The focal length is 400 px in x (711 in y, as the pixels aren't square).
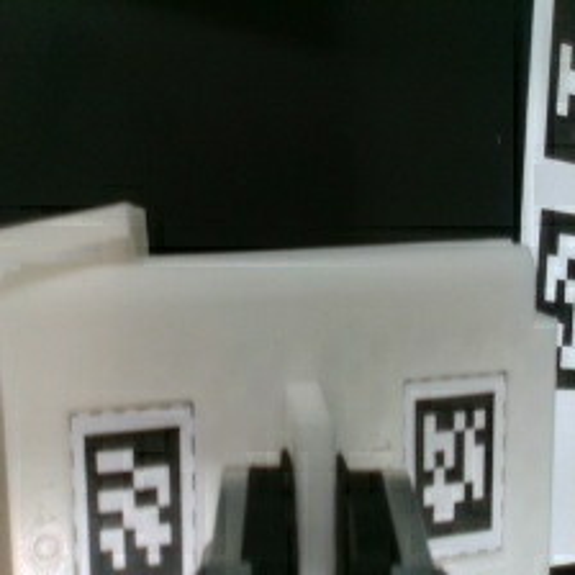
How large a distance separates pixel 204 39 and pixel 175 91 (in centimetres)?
1.4

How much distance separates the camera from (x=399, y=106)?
0.547 feet

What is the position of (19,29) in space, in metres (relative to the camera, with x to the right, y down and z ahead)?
(-0.086, -0.045, 0.128)

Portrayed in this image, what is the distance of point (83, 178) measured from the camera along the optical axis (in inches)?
5.34

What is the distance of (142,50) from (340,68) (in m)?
0.073

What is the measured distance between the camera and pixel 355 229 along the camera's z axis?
16.4 centimetres

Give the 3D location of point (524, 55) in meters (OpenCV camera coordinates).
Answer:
(0.105, -0.057, 0.182)

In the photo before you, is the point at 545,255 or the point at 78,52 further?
the point at 545,255

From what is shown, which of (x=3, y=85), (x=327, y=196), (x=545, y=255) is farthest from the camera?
(x=545, y=255)

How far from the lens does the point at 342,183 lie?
16.2 cm

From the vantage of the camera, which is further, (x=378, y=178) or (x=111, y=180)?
(x=378, y=178)

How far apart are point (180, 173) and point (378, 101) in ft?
0.261

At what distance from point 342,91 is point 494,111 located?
7.2 centimetres

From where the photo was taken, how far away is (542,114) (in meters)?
0.186

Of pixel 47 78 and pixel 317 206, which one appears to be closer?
pixel 47 78

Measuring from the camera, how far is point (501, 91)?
18.0cm

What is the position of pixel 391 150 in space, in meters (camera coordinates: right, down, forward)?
(0.041, -0.031, 0.167)

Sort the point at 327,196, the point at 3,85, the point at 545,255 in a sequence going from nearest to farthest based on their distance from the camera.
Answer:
the point at 3,85, the point at 327,196, the point at 545,255

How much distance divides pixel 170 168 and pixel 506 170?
145 millimetres

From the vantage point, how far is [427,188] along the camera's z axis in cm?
17.2

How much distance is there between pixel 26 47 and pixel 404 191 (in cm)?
13.9

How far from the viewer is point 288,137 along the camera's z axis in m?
0.154

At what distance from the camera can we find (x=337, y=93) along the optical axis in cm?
15.9
